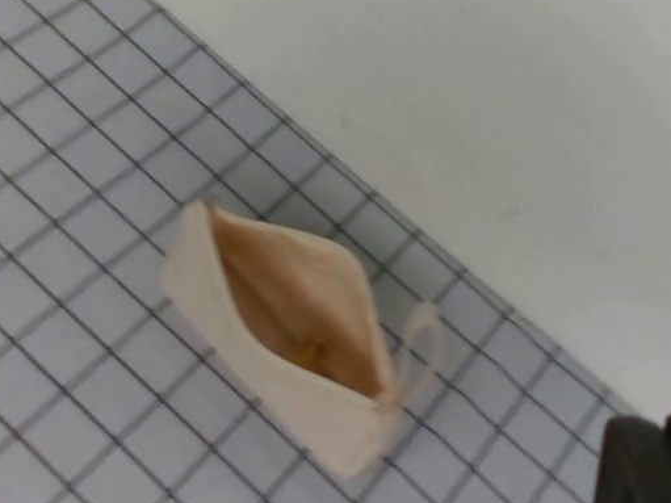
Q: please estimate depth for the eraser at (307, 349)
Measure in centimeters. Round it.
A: Along the camera's viewing axis, the eraser at (307, 349) is 54 cm out.
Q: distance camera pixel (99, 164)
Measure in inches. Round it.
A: In this image, the depth of pixel (99, 164) is roughly 23 in.
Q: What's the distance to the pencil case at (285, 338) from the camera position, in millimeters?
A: Along the camera's viewing axis, the pencil case at (285, 338) is 547 mm out.
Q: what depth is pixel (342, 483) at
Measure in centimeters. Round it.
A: Pixel (342, 483) lies at roughly 52 cm from the camera.
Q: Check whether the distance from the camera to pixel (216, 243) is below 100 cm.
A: yes
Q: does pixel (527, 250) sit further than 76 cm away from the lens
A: no
